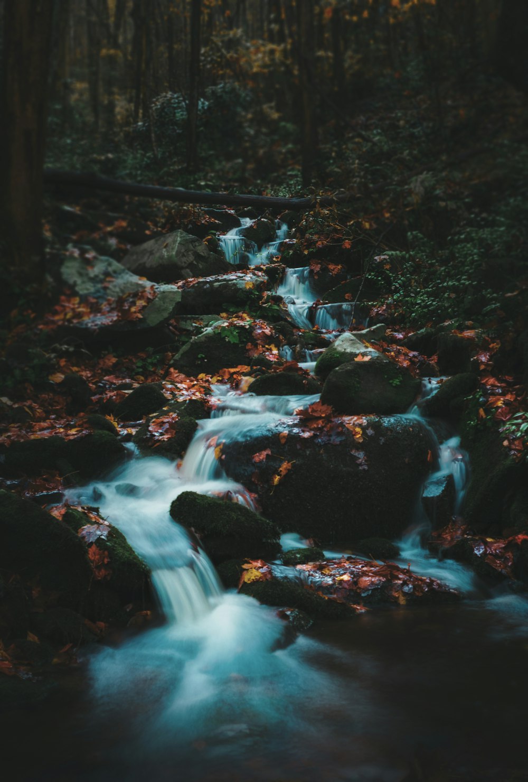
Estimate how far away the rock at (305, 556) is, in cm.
520.7
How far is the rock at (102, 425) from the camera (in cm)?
641.4
